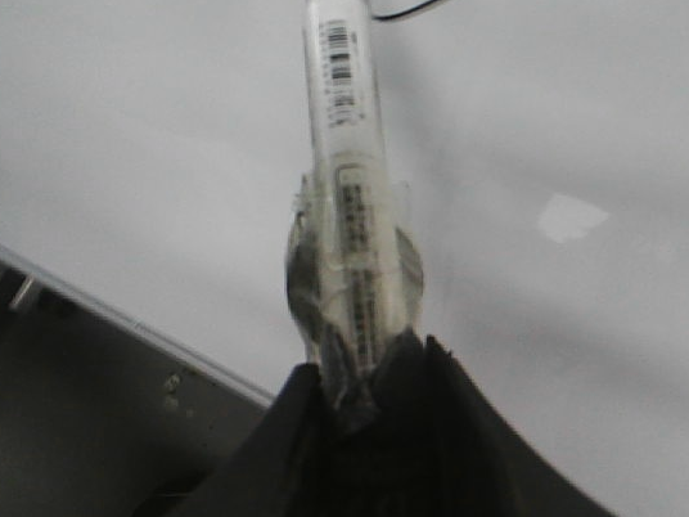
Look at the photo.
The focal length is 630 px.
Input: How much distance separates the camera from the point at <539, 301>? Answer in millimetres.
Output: 236 mm
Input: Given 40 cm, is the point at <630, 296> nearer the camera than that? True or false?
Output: true
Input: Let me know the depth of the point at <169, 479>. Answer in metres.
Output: 1.098 m
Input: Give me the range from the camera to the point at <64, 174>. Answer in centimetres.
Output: 35.9 cm
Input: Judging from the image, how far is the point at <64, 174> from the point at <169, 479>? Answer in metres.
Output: 0.860 m
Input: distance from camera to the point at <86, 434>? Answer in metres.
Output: 1.154 m
